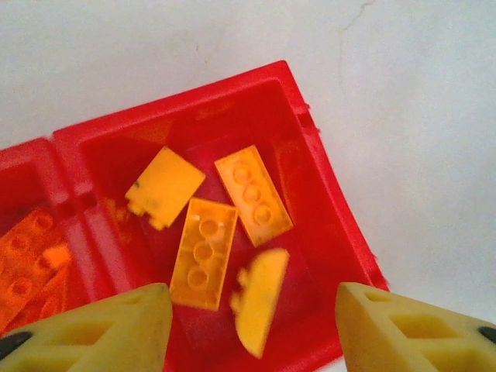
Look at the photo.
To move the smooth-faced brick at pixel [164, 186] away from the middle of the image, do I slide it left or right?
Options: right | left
left
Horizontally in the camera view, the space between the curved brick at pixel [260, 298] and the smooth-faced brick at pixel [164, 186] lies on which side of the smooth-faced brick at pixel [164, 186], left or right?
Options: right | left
right
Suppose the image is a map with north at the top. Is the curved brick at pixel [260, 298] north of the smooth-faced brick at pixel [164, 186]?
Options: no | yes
no
